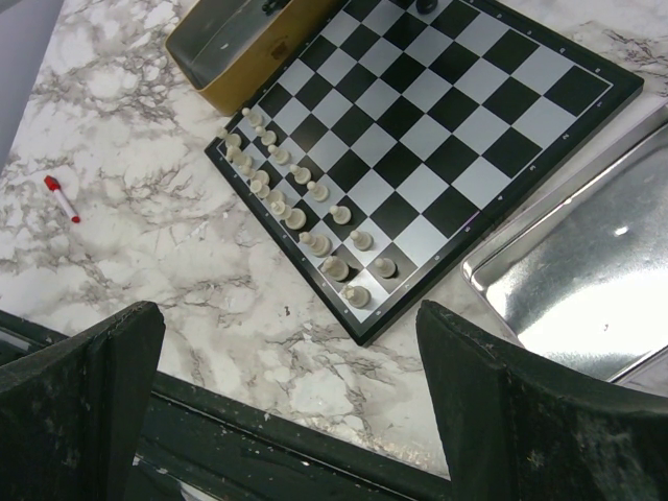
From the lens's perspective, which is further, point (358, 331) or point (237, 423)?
point (237, 423)

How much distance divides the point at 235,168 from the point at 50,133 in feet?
1.297

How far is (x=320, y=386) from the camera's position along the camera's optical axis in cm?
38.9

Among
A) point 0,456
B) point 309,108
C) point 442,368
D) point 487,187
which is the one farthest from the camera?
point 309,108

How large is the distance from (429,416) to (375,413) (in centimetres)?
4.3

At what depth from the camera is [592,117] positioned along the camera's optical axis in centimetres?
34.1

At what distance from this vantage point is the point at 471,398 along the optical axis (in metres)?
0.103

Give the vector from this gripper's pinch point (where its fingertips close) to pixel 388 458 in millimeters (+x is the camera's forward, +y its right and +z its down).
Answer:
(205, 58, 142)

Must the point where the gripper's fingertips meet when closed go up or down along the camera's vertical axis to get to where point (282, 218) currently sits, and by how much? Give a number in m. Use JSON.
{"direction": "up", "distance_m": 0.048}

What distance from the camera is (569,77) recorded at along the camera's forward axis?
354mm

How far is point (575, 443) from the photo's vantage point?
0.064 meters

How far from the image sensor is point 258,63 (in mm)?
474

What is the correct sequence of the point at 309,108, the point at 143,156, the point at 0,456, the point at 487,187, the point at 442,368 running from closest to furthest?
the point at 0,456
the point at 442,368
the point at 487,187
the point at 309,108
the point at 143,156

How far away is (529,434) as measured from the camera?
0.076 meters

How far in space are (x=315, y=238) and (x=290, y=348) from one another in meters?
0.104

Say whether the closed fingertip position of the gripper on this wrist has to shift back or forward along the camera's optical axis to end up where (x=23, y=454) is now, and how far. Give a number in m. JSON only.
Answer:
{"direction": "back", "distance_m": 0.076}

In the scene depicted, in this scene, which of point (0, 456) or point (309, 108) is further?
point (309, 108)

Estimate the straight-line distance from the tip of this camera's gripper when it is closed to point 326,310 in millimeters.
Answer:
259

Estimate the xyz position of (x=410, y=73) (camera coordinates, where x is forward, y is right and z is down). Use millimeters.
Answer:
(410, 68, -158)

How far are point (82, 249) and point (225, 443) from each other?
32.4 cm

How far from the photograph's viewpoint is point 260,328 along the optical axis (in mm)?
428

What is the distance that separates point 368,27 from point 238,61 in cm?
13.5

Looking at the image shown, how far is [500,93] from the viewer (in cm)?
37.3

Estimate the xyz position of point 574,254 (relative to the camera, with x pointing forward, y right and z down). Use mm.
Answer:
(332, 170, 3)

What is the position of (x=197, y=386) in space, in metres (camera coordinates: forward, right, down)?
(0.441, -0.136, 0.136)

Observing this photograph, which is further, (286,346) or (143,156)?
(143,156)

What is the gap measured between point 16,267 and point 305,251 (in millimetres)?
475
